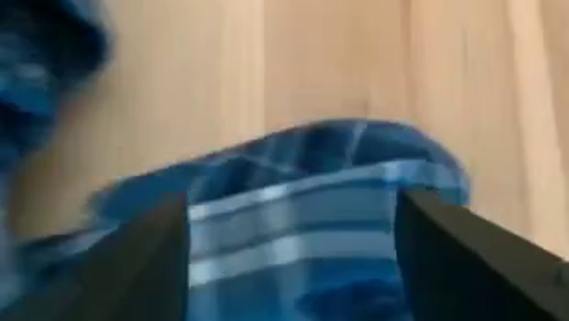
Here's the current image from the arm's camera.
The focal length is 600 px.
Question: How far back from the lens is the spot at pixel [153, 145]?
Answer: Somewhere near 174 millimeters.

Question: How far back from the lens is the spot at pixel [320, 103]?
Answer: Somewhere near 186 millimeters.

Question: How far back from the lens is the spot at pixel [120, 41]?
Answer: Somewhere near 180 millimeters.

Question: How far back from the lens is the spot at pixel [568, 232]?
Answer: Somewhere near 188 millimeters.

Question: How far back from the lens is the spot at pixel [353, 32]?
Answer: Somewhere near 193 millimeters.

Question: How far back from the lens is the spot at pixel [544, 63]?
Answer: Somewhere near 201 millimeters.

